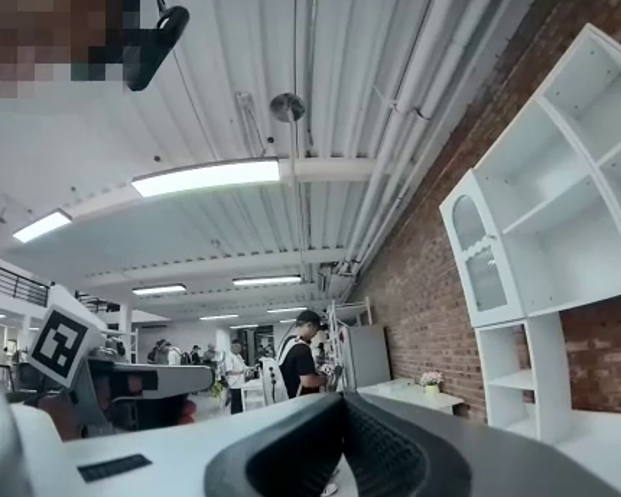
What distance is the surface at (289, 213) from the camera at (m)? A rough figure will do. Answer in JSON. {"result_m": 2.7}
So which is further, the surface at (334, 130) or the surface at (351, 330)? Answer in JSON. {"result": "surface at (351, 330)"}
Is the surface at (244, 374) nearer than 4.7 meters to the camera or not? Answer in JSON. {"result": true}
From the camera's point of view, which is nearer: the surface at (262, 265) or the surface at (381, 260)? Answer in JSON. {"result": "surface at (381, 260)"}
